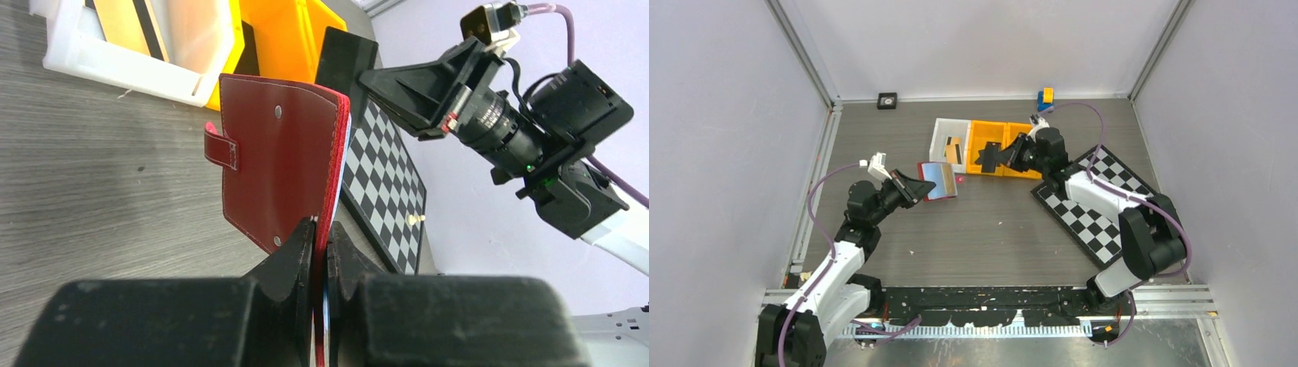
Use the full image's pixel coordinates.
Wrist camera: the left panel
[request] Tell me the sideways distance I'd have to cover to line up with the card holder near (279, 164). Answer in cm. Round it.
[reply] 2 centimetres left.
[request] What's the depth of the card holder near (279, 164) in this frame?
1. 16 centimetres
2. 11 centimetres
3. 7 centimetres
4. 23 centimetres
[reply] 1.
